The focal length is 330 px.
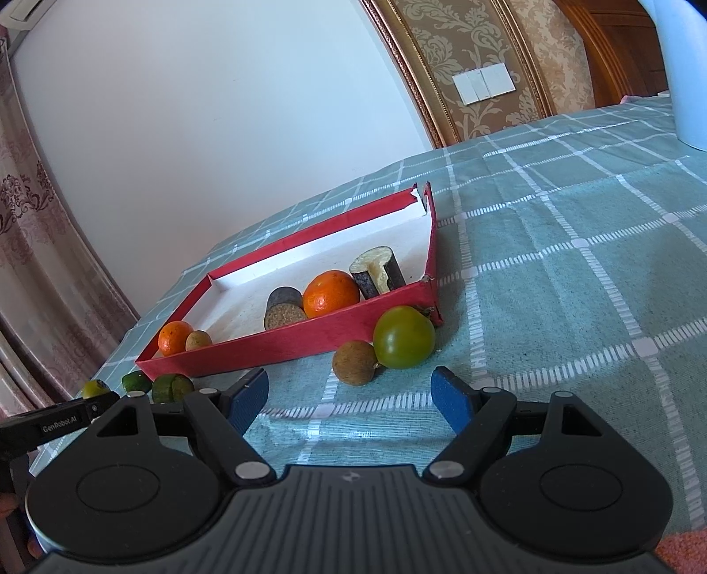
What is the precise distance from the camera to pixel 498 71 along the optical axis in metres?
0.691

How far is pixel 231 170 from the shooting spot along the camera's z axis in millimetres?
902

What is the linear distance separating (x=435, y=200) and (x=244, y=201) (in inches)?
28.79

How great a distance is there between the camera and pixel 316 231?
15.15 inches

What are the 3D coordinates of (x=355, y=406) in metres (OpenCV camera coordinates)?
(0.003, 0.062, 0.177)

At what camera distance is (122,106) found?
0.773 meters

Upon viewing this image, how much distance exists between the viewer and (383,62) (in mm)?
760

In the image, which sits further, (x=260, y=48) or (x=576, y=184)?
(x=260, y=48)

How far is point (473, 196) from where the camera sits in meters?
0.342

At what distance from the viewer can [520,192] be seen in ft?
0.981

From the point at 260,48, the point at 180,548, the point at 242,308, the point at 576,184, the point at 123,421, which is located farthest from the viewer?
the point at 260,48

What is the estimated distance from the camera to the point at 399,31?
640 mm

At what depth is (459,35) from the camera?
2.120 ft

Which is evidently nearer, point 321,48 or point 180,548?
point 180,548

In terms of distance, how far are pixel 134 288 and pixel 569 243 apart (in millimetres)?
1316

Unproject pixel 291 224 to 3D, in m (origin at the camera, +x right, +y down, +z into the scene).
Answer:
(-0.108, -0.131, 0.593)

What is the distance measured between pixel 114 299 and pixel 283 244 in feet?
3.429

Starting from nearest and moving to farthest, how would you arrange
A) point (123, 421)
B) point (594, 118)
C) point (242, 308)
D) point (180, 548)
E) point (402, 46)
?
point (180, 548), point (123, 421), point (242, 308), point (594, 118), point (402, 46)

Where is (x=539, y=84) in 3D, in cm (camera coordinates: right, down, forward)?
(54.7, -61.3, 69.7)

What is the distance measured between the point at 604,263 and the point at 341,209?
0.418m

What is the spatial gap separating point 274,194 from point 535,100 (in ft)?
2.743

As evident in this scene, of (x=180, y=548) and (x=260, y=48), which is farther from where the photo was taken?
(x=260, y=48)

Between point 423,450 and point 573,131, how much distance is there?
20.67 inches
